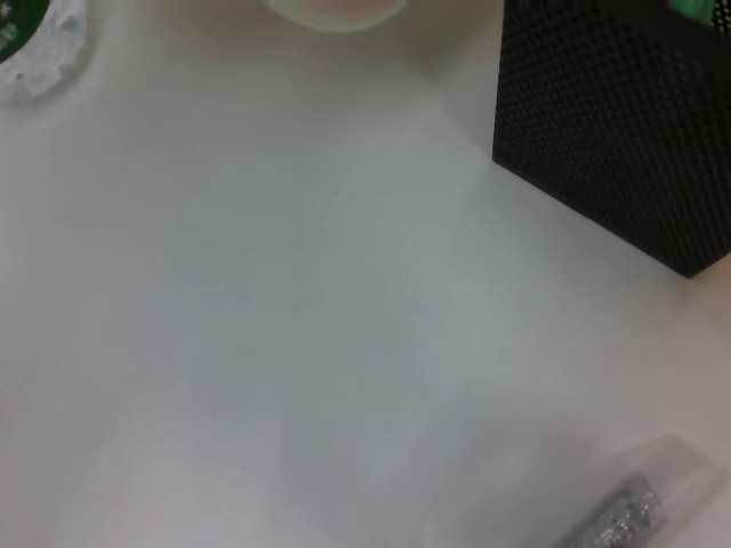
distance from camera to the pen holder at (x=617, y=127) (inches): 6.1
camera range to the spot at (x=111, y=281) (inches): 9.3
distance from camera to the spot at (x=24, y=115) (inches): 9.9
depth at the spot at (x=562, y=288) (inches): 8.4
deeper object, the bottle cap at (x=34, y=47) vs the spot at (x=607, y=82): bottle cap at (x=34, y=47)
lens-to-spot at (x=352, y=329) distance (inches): 8.7
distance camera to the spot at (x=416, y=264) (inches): 8.7
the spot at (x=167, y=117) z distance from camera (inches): 9.6
